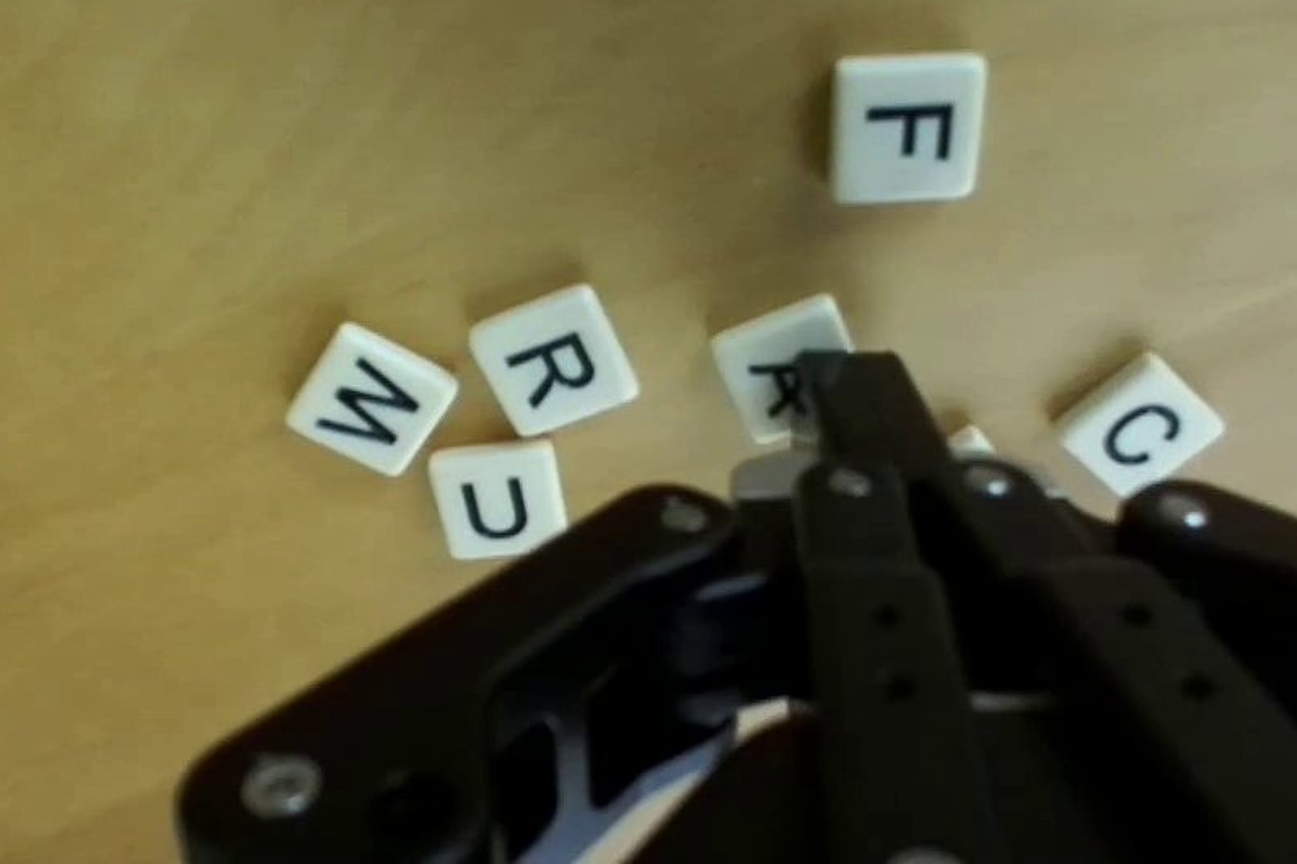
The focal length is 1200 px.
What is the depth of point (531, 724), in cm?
9.8
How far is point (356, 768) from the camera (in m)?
0.09
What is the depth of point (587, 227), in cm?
16.0
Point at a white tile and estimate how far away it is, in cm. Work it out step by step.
Pixel: (549, 356)
Edges: (490, 386), (616, 337)
Apparent size = √((616 - 490)² + (386 - 337)²) = 135 px
Actual size ≈ 1.9 cm
Depth = focal length × actual size / apparent size = 1200 × 1.9 / 135 = 16.9 cm
